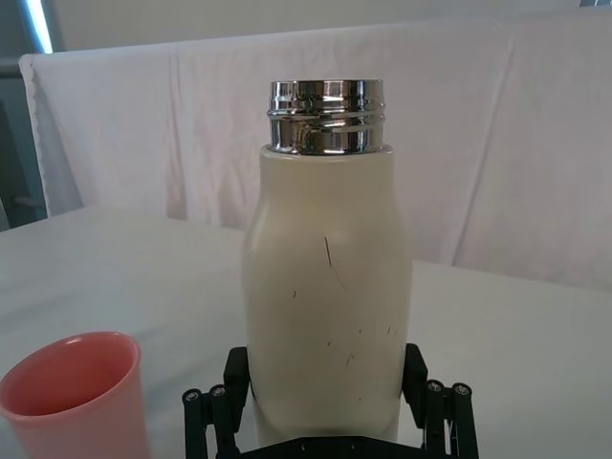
- farther target (pixel (22, 301), pixel (410, 157)): pixel (410, 157)
- depth at pixel (107, 118): 0.771 m
- estimated depth of pixel (137, 320): 0.395 m
